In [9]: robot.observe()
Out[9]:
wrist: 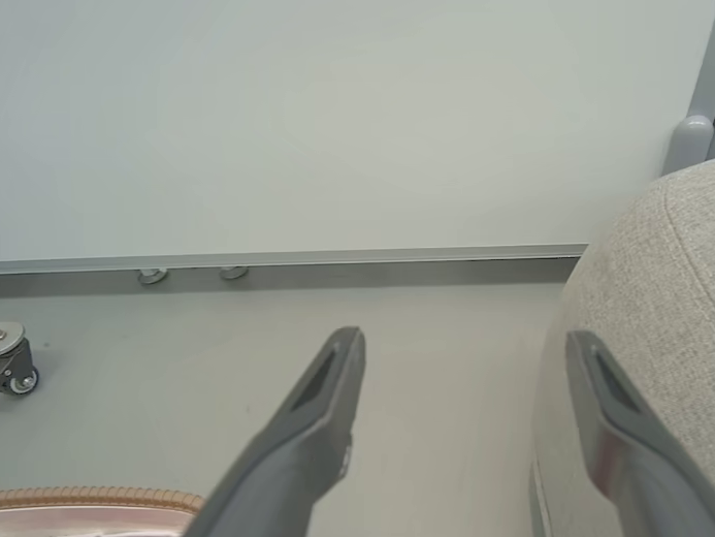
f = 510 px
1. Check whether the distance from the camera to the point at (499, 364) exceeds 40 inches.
no
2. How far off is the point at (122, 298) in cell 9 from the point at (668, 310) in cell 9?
27.7 inches
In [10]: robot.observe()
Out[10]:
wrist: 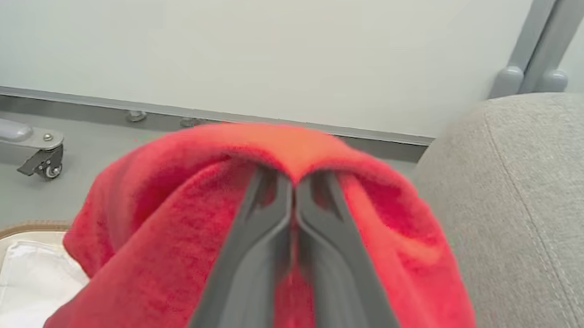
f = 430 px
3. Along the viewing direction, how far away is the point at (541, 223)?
12.1 inches
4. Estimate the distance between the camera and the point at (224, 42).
27.0 inches
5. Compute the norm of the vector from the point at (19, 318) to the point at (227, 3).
19.6 inches
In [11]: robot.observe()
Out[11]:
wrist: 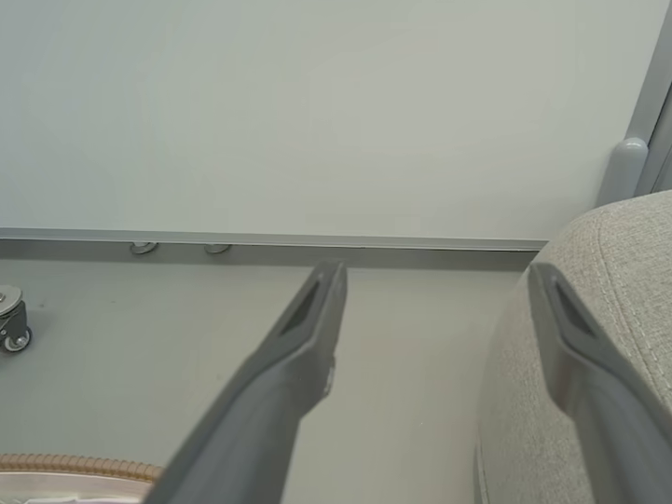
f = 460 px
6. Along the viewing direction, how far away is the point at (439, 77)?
17.9 inches
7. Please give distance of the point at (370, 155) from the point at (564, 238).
11.9 inches
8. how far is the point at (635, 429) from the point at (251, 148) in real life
20.8 inches
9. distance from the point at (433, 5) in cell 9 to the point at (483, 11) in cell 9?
1.7 inches
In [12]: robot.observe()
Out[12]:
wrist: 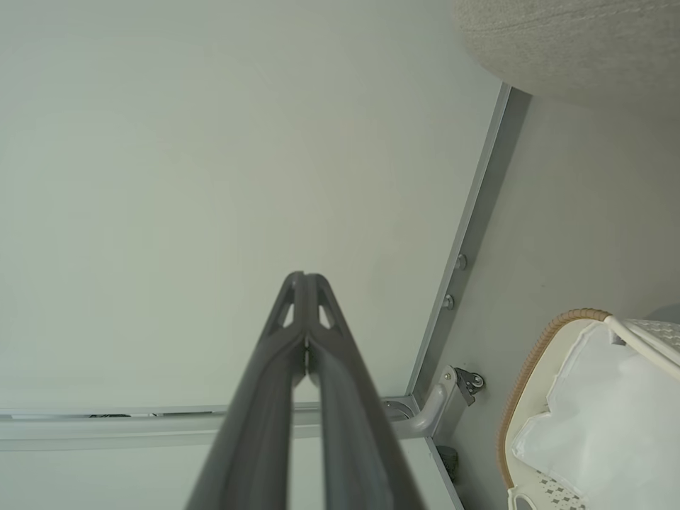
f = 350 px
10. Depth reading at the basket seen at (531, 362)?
18.3 inches
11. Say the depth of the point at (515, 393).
19.2 inches
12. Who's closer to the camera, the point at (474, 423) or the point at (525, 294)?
the point at (525, 294)
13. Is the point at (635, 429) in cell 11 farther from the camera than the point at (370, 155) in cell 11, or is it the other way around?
the point at (370, 155) in cell 11
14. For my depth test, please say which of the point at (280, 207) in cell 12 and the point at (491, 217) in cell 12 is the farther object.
the point at (491, 217) in cell 12
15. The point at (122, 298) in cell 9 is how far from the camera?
29.1 inches
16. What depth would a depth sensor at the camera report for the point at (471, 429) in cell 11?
18.9 inches
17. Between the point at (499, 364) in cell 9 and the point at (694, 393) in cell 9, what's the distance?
15.5 inches
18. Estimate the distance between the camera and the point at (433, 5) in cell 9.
17.2 inches
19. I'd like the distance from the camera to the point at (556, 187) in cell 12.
24.1 inches
